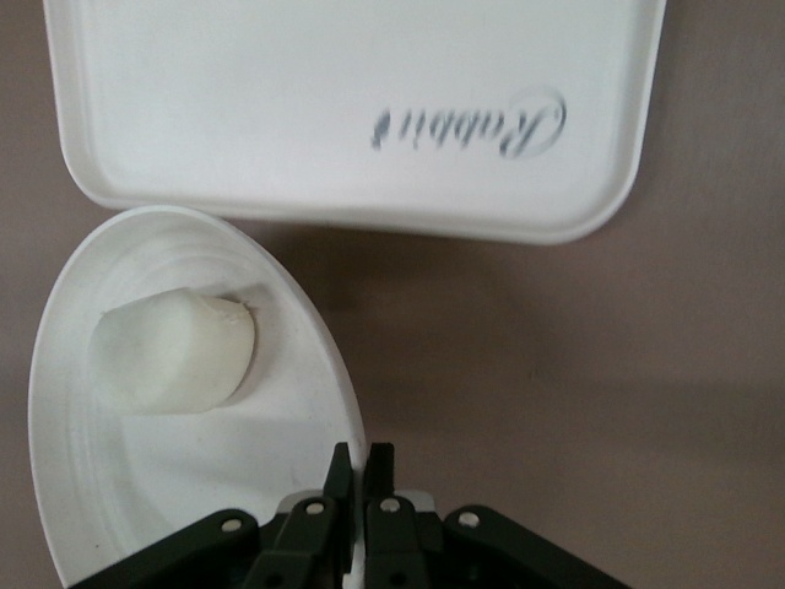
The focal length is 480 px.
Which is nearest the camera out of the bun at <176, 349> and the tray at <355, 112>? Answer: bun
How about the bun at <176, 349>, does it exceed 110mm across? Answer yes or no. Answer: No.
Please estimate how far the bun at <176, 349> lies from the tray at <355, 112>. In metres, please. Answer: 0.131
